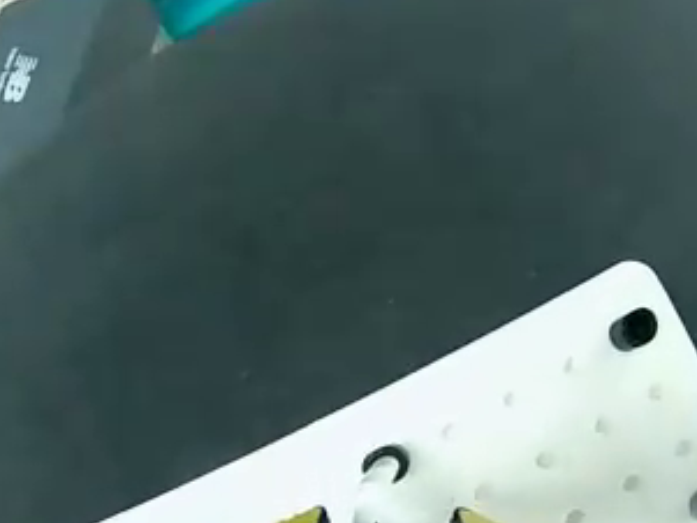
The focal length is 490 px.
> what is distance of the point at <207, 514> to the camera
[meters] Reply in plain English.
Seen from the camera, the point at <207, 514> lies at a depth of 0.132 m.
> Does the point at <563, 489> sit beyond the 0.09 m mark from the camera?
Yes.
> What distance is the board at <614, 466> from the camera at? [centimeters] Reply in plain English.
The estimated depth of the board at <614, 466> from the camera is 11.5 cm.
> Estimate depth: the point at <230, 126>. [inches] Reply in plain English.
The estimated depth of the point at <230, 126> from the camera is 7.3 in.
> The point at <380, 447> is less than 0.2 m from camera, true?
Yes.
